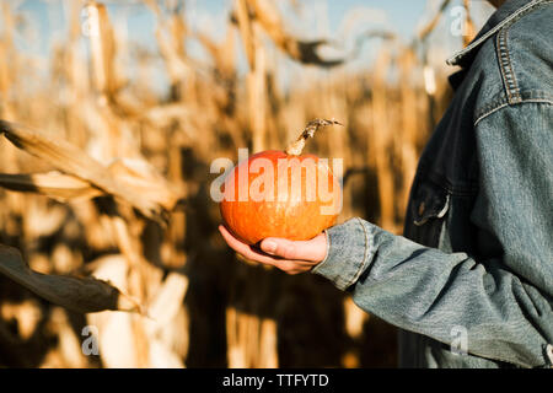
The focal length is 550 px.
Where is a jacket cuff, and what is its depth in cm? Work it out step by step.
Location: (345, 253)
Endpoints: (334, 284), (359, 219)
Span in the image = √((359 - 334)² + (284 - 219)²) = 70 px
True span ≈ 8.5 cm
Distance = focal length · true span / span in the image = 550 · 8.5 / 70 = 66.8 cm
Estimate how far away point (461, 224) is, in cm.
72.8
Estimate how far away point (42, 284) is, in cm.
71.1
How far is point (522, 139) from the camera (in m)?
0.600
